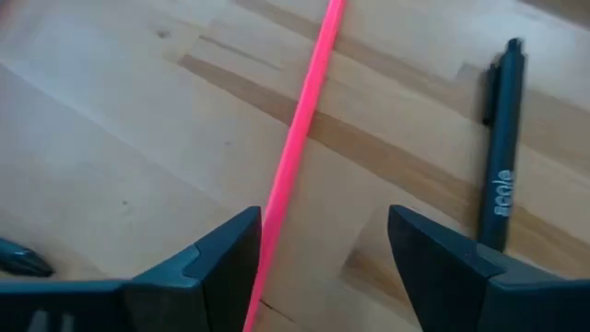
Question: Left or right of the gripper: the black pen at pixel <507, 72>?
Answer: Right

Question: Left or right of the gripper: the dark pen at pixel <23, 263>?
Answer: Left

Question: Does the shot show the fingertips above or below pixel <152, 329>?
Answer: Above

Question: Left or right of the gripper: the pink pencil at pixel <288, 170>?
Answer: Left

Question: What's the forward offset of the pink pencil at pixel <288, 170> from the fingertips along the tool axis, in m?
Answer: 0.024 m

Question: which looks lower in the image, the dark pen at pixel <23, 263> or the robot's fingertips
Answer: The dark pen at pixel <23, 263>

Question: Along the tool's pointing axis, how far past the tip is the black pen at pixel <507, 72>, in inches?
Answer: 1.8 in

